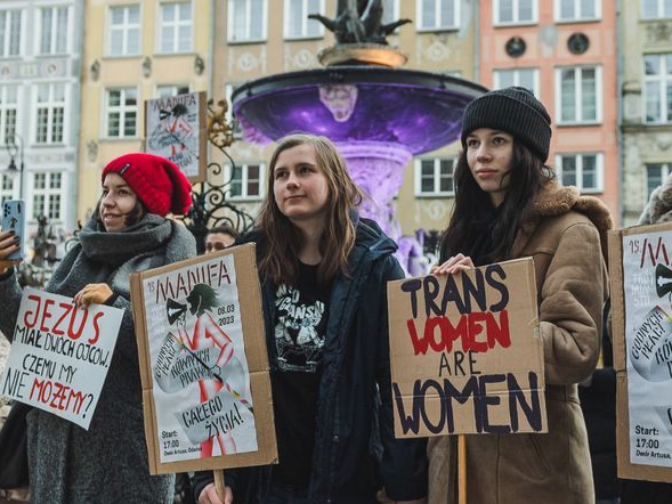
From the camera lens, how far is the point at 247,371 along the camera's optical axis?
2907mm

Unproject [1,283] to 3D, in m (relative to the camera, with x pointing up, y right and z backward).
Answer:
(-0.11, -1.15, -3.48)

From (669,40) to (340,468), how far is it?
1071 inches

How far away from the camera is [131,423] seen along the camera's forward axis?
336 cm

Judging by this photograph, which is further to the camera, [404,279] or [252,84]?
[252,84]

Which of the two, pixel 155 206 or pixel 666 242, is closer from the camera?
pixel 666 242

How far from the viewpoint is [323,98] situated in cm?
782

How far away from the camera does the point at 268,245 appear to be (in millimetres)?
3109

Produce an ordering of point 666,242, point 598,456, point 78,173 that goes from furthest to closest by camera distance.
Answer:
point 78,173, point 598,456, point 666,242

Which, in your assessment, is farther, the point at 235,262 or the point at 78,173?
the point at 78,173

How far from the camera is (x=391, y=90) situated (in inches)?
304

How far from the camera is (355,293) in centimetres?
292

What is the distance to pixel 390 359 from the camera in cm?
290

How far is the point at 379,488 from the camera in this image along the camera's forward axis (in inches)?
113

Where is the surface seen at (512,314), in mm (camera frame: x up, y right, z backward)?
(-163, 465, -2659)

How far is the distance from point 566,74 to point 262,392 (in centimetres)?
2693

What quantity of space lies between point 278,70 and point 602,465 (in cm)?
2639

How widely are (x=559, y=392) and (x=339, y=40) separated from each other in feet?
20.4

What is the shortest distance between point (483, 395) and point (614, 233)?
21.7 inches

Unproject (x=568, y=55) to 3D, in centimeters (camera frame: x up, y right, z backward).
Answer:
(553, 654, -2828)

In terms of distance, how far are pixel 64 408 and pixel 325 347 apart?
959mm

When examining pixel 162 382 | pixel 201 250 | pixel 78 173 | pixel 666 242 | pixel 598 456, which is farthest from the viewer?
pixel 78 173

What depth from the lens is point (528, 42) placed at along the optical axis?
28.5 meters
